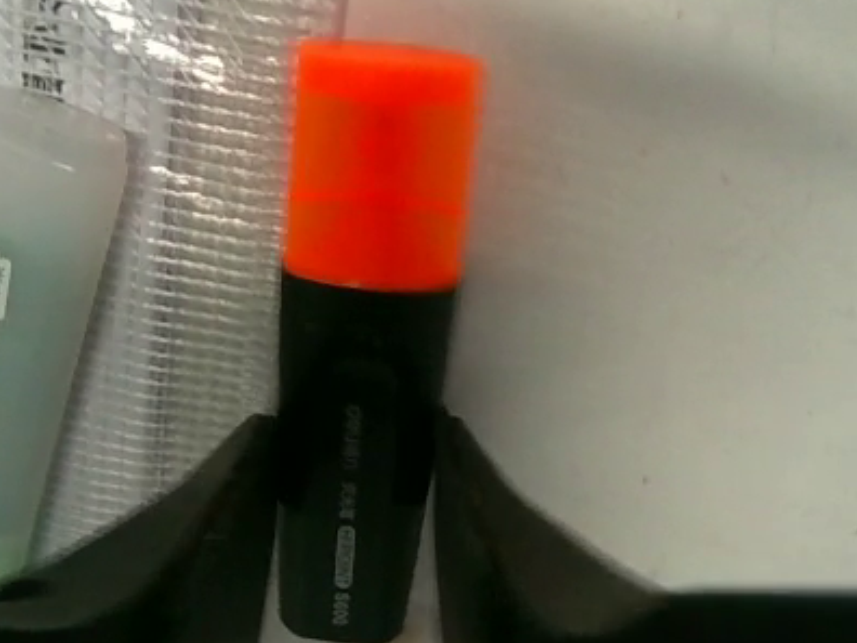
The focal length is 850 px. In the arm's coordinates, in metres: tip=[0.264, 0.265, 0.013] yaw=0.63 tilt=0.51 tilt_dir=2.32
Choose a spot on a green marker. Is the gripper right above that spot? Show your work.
Green marker: pixel (42, 167)
Where the gripper would land: (356, 438)
Error right in the image: about -0.043 m
Error up in the image: about 0.050 m
Image right, in the arm's axes = (cos(yaw), sin(yaw)) = (cos(0.63), sin(0.63)) = (0.808, 0.589)
Image up, in the arm's axes = (-sin(yaw), cos(yaw)) = (-0.589, 0.808)
Move = error right * image right + error up * image up = -0.043 * (0.808, 0.589) + 0.050 * (-0.589, 0.808) = (-0.064, 0.015) m
Goal = tip + move = (0.264, 0.265) + (-0.064, 0.015) = (0.200, 0.280) m
Length of the move = sqrt((-0.064)^2 + 0.015^2) = 0.066 m
Lined up (within 0.02 m)? 0.066 >= 0.02, so no
